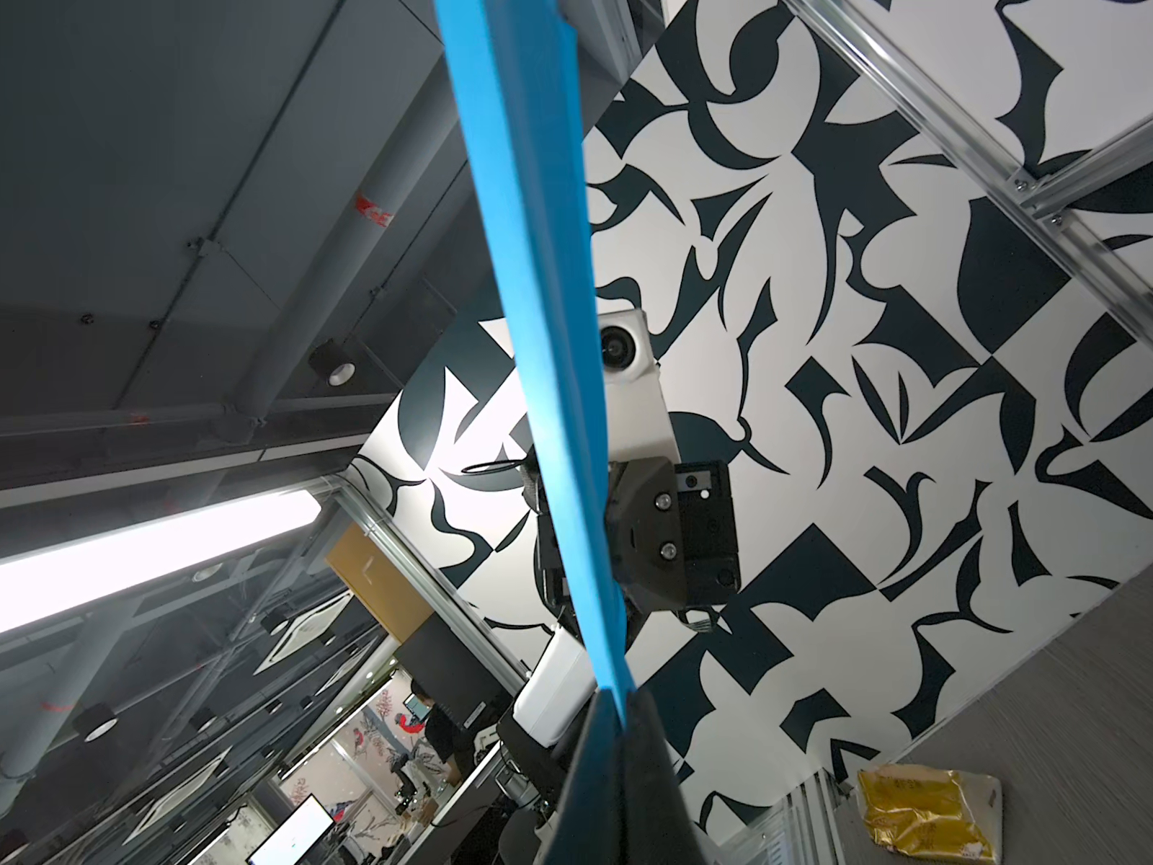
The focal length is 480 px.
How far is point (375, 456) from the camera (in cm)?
85.6
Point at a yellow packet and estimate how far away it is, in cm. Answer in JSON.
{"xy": [929, 812], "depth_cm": 57.0}
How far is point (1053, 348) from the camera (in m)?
0.638
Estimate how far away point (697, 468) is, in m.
0.253
